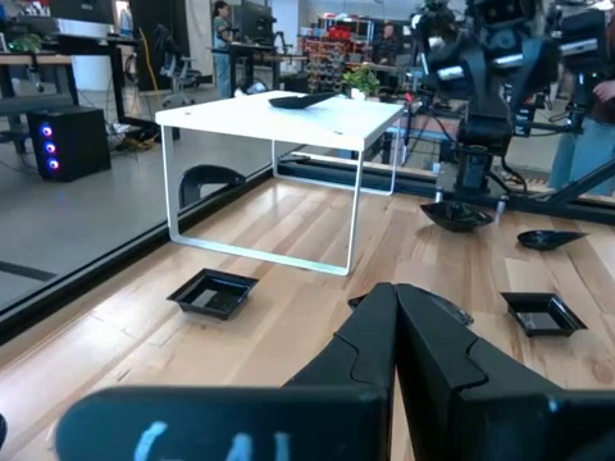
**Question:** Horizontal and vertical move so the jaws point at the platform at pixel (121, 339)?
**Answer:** left: 21.0 centimeters, then down: 14.4 centimeters

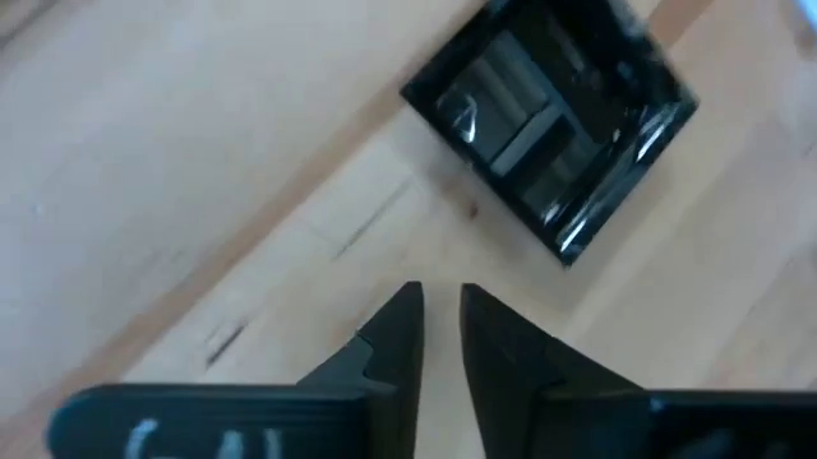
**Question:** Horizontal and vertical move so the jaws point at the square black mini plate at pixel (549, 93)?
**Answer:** right: 2.6 centimeters, then up: 5.3 centimeters

